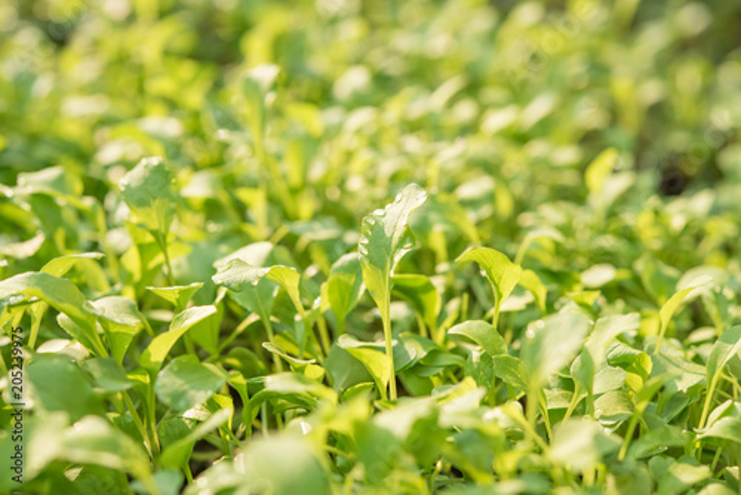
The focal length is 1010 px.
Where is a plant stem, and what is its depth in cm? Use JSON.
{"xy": [389, 344], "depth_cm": 35.9}
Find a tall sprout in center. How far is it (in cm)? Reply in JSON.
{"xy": [386, 255], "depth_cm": 35.6}
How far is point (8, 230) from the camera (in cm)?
47.2
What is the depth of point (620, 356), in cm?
36.0
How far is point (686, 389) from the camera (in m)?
0.363
